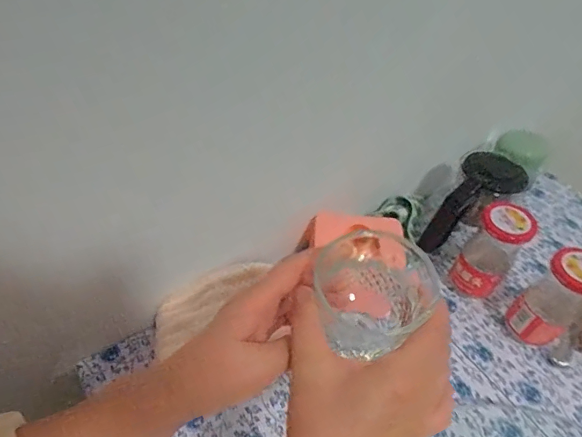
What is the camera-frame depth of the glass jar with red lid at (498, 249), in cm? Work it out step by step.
Edge pixels: (520, 205), (468, 296)
Actual span parallel to the image plane ~ 12.7 cm
Span in the image = sqrt((520 - 468)**2 + (296 - 205)**2) = 105 px
Focal length ~ 420 px
Depth = focal length * actual span / span in the image = 420 * 12.7 / 105 = 50.8 cm
